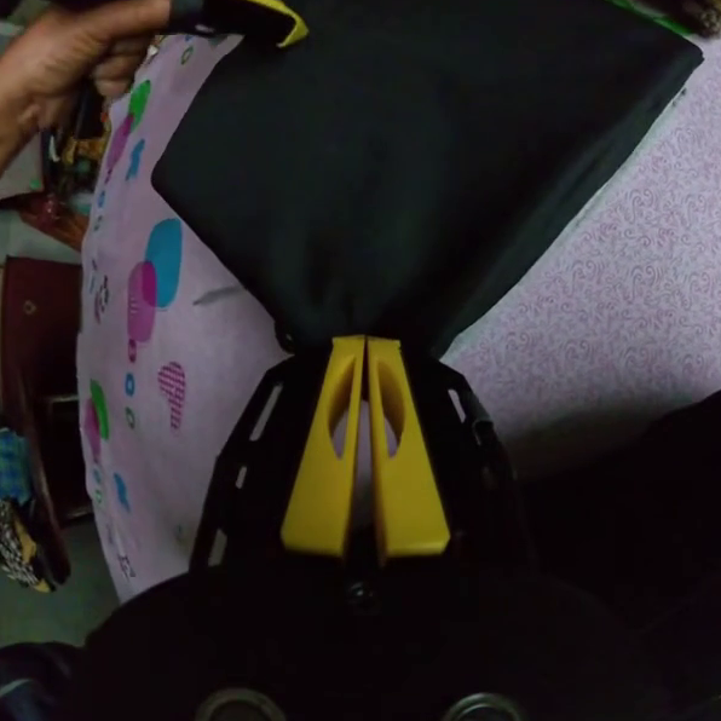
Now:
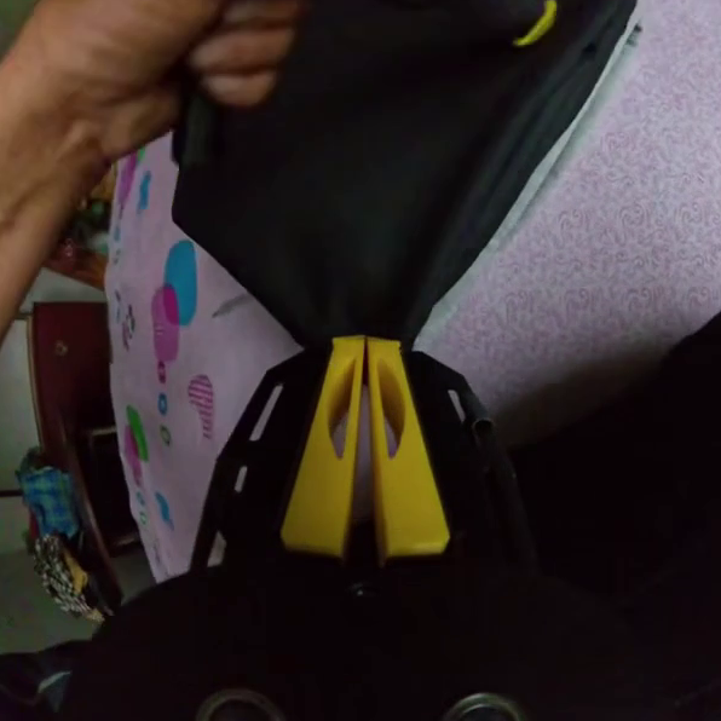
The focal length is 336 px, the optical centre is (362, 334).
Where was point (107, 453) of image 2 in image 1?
[64, 422]
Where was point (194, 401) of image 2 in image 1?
[163, 387]
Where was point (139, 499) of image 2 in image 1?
[96, 476]
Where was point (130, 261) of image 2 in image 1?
[111, 230]
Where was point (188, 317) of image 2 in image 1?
[166, 300]
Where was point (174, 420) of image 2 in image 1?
[141, 403]
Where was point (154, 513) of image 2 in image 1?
[110, 493]
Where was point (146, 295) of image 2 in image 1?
[125, 269]
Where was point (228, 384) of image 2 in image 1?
[203, 376]
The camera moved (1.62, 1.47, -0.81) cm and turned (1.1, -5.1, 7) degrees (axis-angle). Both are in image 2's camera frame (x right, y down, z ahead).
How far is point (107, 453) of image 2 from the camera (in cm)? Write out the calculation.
Same point in image 1: (64, 422)
Lens distortion: too large to triangulate
Depth ≈ 147.5 cm
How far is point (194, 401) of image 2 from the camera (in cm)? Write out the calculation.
Same point in image 1: (163, 387)
Lens distortion: too large to triangulate
Depth ≈ 40.9 cm
